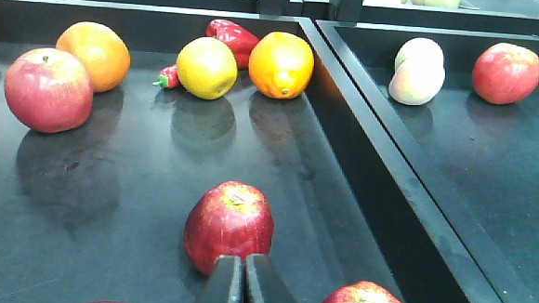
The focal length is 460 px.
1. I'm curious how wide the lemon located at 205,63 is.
roughly 0.084m
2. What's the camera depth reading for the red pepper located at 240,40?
roughly 0.725m
